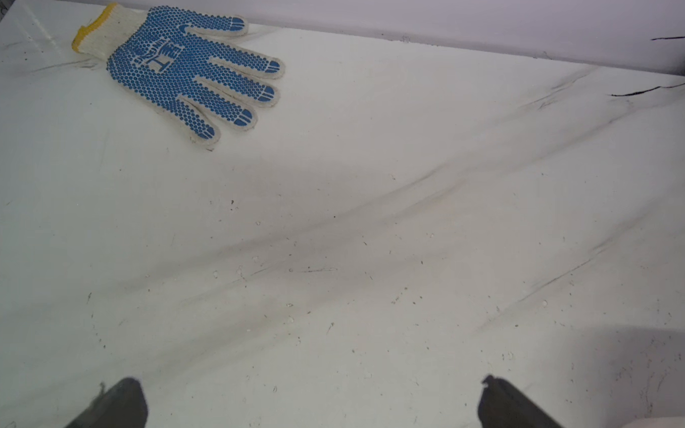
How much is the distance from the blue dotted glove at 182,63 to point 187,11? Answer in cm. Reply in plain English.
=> Measured in 3D, the distance from the blue dotted glove at 182,63 to point 187,11 is 7.4 cm.
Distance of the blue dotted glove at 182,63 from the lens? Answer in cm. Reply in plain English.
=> The camera's distance to the blue dotted glove at 182,63 comes out to 34.9 cm.
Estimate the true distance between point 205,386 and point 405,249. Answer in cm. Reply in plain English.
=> Point 405,249 lies at a distance from point 205,386 of about 18.6 cm.
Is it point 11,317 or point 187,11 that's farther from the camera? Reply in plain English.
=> Ranking point 11,317 and point 187,11 by depth, the farther comes out as point 187,11.
